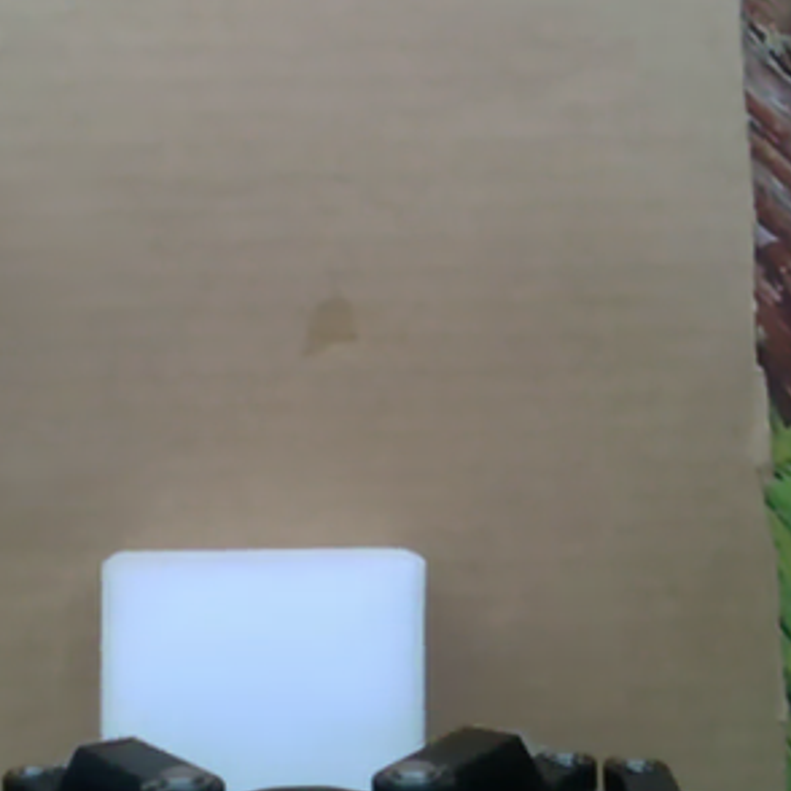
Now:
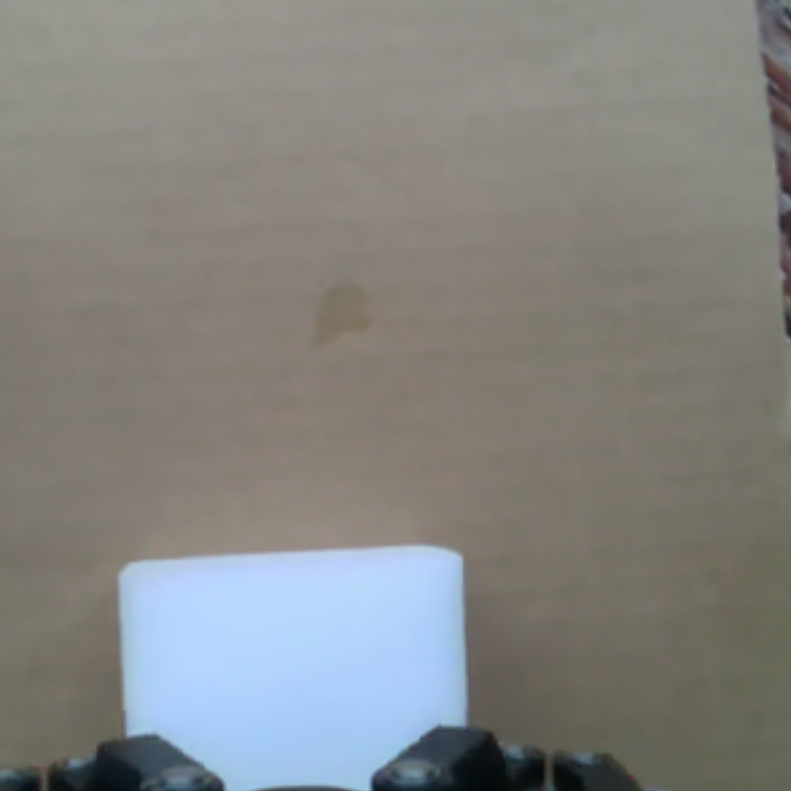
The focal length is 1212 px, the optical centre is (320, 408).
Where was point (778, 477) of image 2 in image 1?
[742, 499]
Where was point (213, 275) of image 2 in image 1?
[211, 285]
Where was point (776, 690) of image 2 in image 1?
[730, 701]
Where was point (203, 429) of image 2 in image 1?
[195, 429]
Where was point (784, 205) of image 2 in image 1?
[760, 238]
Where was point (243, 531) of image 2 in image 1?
[228, 527]
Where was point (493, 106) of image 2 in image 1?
[483, 134]
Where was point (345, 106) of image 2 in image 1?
[342, 130]
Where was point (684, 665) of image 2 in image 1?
[642, 673]
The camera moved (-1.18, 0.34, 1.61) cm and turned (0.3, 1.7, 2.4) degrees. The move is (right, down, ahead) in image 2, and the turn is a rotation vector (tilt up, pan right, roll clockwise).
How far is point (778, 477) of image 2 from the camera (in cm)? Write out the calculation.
Same point in image 1: (742, 499)
Lens distortion: small
Corrected for the turn = (742, 499) rotated by (-0.3, -1.7, -2.4) degrees = (706, 488)
Shift in x = 706 − 778 = -72 px
Pixels from centre = 706 − 320 = 386 px
Depth = (focal length × move right − pixels from centre × move ahead) ÷ shift = (1212 × (-1.18) − 386 × 1.61) ÷ (-72) = (-1430.16 − 621.46) ÷ (-72) = -2051.62 ÷ (-72) = 28.5 cm
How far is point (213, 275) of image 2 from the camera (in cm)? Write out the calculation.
Same point in image 1: (211, 285)
Lens distortion: small
Corrected for the turn = (211, 285) rotated by (-0.3, -1.7, -2.4) degrees = (170, 296)
Shift in x = 170 − 213 = -43 px
Pixels from centre = 170 − 320 = -150 px
Depth = (focal length × move right − pixels from centre × move ahead) ÷ shift = (1212 × (-1.18) − (-150) × 1.61) ÷ (-43) = (-1430.16 − (-241.5)) ÷ (-43) = -1188.66 ÷ (-43) = 27.6 cm
